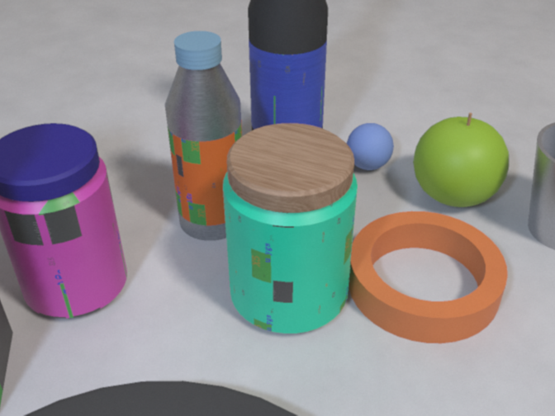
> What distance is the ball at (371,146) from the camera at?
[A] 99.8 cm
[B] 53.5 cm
B
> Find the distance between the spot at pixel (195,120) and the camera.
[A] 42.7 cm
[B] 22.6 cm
A
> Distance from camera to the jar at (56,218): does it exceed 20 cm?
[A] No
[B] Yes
B
